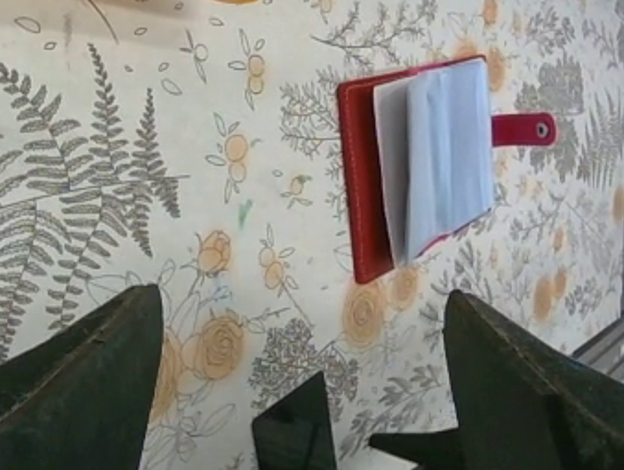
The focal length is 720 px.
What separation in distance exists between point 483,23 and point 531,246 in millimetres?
184

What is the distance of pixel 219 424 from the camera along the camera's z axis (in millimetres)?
304

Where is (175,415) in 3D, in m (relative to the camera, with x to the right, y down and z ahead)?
(-0.053, 0.071, 0.284)

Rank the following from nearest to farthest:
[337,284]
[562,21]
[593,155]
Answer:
1. [337,284]
2. [562,21]
3. [593,155]

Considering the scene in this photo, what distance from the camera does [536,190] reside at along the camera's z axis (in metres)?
0.56

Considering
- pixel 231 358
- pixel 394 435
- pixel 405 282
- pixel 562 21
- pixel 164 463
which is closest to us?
pixel 164 463

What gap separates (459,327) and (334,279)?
0.23 metres

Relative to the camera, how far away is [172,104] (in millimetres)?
269

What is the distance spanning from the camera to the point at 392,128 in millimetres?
367

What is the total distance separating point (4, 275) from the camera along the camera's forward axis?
0.22 metres

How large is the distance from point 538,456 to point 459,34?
38.9cm

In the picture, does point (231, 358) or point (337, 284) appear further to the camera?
point (337, 284)

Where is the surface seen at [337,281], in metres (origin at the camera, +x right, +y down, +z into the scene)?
(0.013, 0.023, 0.362)

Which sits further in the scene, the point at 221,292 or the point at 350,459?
the point at 350,459

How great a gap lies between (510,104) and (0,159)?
0.38 m

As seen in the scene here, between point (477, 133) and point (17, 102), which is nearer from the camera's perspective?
point (17, 102)

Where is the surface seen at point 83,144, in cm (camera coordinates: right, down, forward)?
(-7.7, -3.0, 24.1)

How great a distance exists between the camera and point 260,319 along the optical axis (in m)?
0.32

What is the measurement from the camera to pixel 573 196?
629mm

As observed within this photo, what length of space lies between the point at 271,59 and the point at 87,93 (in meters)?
0.10

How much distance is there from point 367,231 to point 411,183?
0.04 m

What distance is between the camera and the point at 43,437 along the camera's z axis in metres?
0.08

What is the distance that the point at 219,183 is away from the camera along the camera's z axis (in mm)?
292
